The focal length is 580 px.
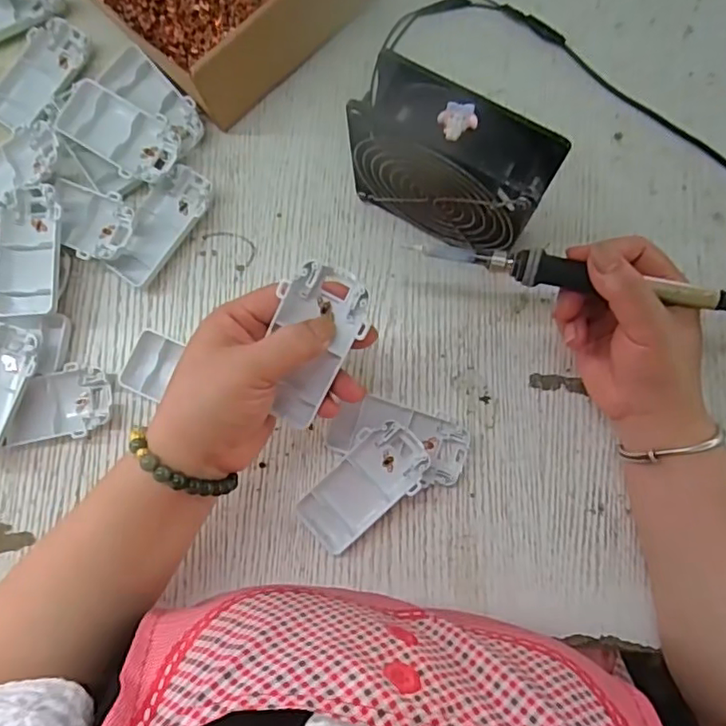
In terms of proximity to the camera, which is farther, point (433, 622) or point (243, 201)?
point (243, 201)

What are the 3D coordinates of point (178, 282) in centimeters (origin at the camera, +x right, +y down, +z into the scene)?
(-13.7, -5.9, 42.7)

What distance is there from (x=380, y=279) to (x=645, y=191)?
0.199m

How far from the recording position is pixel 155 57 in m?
0.424

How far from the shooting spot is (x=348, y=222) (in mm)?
426

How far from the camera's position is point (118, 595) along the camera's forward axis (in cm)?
31.4

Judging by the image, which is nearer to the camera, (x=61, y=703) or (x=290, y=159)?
(x=61, y=703)

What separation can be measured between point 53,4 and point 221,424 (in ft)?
1.280

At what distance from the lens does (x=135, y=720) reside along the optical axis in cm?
22.6

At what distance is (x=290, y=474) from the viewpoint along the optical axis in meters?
0.405

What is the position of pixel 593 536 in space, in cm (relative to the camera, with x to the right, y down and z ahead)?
(15.5, 11.7, 38.9)

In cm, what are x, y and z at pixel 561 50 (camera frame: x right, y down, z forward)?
(14.6, -23.0, 42.4)

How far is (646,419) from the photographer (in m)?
0.347

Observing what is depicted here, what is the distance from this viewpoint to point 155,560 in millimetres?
322

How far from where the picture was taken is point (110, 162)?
0.416 metres

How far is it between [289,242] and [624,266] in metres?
0.229

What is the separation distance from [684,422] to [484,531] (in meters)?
0.143

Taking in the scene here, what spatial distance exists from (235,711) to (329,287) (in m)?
0.203

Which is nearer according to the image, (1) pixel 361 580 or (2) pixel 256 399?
(2) pixel 256 399

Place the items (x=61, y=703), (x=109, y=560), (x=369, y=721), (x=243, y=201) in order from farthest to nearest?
(x=243, y=201)
(x=109, y=560)
(x=61, y=703)
(x=369, y=721)

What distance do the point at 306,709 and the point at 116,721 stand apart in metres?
0.072

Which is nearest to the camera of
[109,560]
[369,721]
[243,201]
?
[369,721]

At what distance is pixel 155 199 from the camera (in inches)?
16.82
